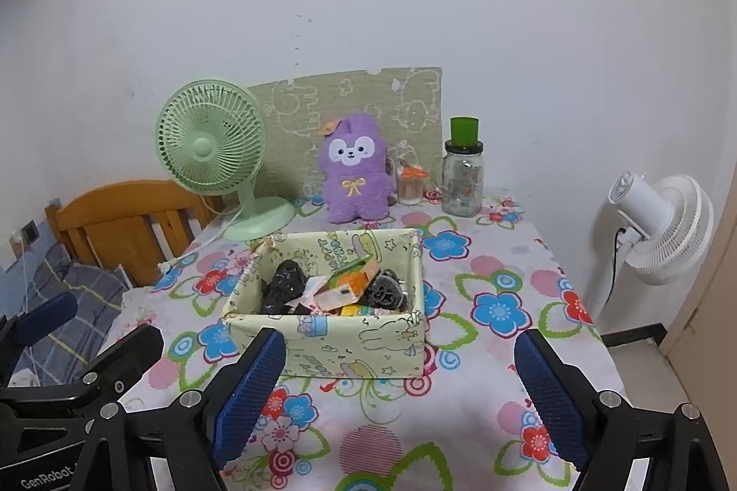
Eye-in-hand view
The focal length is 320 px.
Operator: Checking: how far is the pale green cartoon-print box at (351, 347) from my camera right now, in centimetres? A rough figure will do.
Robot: 28
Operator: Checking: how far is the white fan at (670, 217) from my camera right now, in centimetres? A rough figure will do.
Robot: 53
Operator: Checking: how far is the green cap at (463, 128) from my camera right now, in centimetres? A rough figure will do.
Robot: 54
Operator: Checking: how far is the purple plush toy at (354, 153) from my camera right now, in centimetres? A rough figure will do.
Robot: 59
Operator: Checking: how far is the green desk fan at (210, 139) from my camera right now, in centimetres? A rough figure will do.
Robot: 43
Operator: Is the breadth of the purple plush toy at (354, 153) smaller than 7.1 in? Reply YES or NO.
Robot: YES
